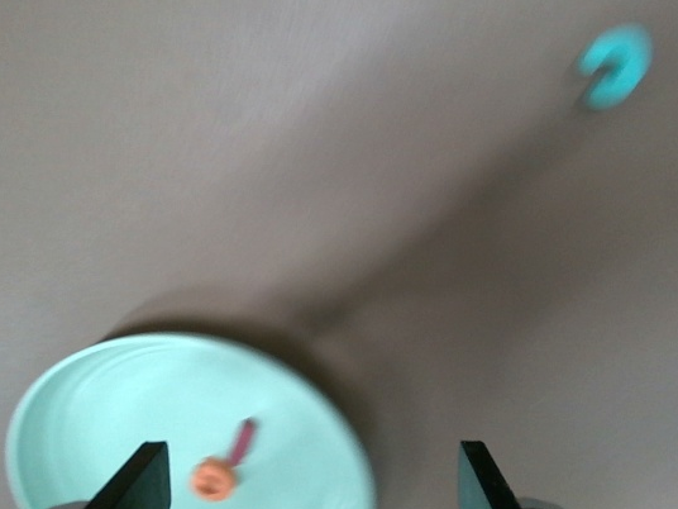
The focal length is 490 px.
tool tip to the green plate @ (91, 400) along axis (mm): 101
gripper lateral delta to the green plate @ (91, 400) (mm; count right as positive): -130
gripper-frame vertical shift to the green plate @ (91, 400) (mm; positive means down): 20
